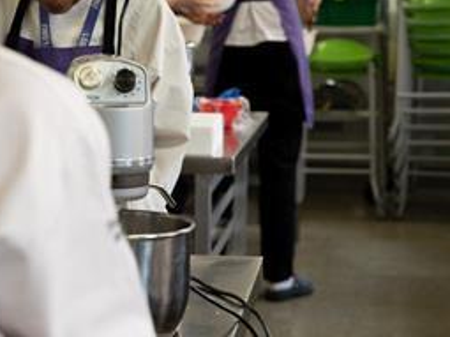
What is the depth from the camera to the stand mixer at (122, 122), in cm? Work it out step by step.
Edge pixels: (92, 54), (147, 195)
True size across the view ≈ 21.2 cm
Size in the image = √((147 - 92)² + (195 - 54)²) = 151 px
Focal length ≈ 1460 px
Depth = focal length · true size / size in the image = 1460 · 21.2 / 151 = 205.0 cm
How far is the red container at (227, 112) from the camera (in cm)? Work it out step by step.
Edge pixels: (197, 107), (246, 107)
True size across the view ≈ 13.9 cm
Size in the image = 246 - 197 = 49 px
Depth = focal length · true size / size in the image = 1460 · 13.9 / 49 = 414.2 cm
